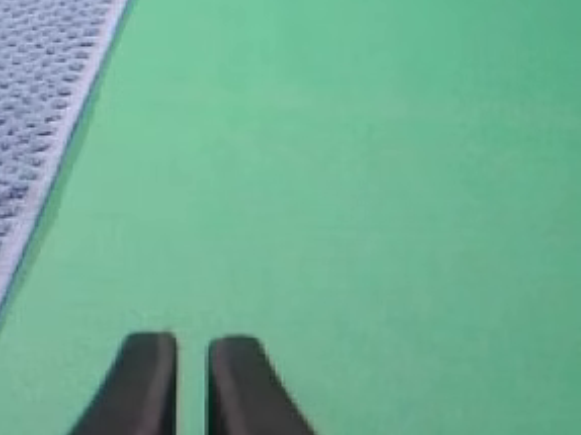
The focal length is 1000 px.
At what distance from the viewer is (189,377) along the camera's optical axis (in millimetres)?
291

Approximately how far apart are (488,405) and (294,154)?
0.393ft

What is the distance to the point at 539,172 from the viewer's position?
1.219 feet

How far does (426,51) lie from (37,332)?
21.3 centimetres

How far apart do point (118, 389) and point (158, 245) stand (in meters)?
0.228

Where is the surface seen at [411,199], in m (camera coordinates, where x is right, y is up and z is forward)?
(0.042, 0.007, 0.355)

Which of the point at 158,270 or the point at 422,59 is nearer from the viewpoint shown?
the point at 158,270

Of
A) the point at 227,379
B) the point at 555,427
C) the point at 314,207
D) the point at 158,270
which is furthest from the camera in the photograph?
the point at 314,207

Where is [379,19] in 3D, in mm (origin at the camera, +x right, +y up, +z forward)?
(40, 88, 446)

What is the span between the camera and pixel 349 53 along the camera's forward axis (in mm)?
423

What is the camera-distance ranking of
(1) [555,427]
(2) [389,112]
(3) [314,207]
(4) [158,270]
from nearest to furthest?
(1) [555,427], (4) [158,270], (3) [314,207], (2) [389,112]

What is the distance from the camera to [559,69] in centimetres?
42.2

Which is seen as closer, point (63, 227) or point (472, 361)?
point (472, 361)

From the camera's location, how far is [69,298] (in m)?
0.309

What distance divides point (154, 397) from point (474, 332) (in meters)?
0.222

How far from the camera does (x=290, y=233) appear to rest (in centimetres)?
33.8

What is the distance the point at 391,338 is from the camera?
1.010 ft

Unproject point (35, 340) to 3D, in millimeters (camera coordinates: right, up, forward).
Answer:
(-76, -37, 296)

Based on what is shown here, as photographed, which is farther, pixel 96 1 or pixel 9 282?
pixel 96 1

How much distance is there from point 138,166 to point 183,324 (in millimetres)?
76

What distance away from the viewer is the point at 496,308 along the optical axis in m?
0.320

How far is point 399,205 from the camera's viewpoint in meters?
0.353

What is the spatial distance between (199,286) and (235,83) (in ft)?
0.371
